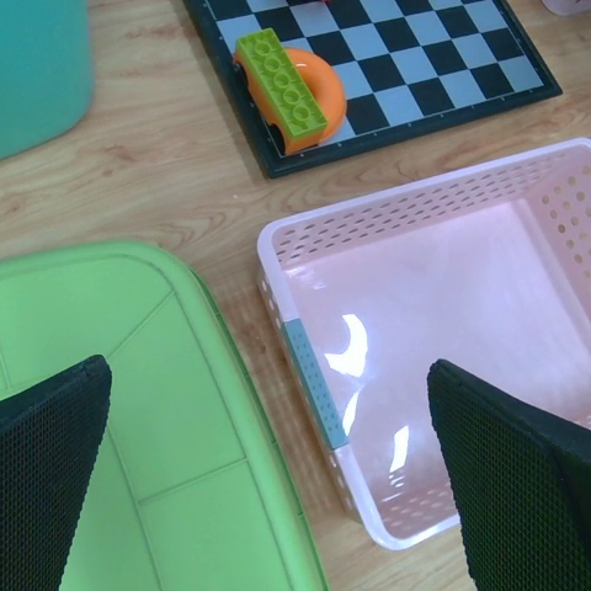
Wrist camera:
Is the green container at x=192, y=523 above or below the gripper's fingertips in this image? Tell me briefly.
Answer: In the image, the green container at x=192, y=523 is below the gripper's fingertips.
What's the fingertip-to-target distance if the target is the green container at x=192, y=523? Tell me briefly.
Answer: The fingertips are 0.172 m from the green container at x=192, y=523.
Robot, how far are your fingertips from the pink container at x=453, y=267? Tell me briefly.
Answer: It measures 0.344 m.
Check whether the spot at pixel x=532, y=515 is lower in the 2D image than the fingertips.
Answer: Yes.
